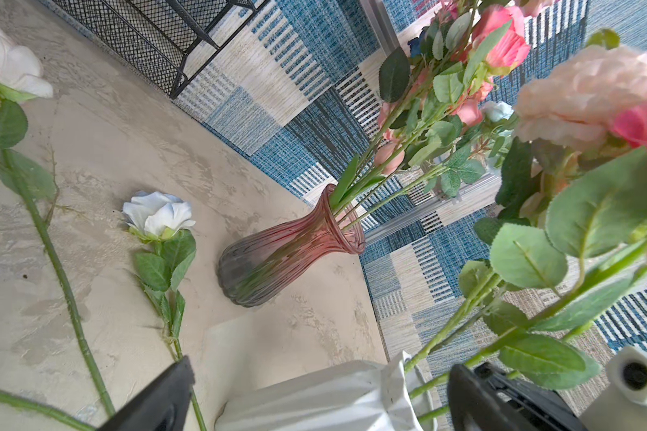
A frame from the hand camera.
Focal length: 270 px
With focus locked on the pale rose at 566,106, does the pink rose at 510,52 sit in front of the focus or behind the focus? behind the focus
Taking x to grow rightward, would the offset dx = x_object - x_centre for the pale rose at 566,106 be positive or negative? positive
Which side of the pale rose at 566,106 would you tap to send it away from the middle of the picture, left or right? left
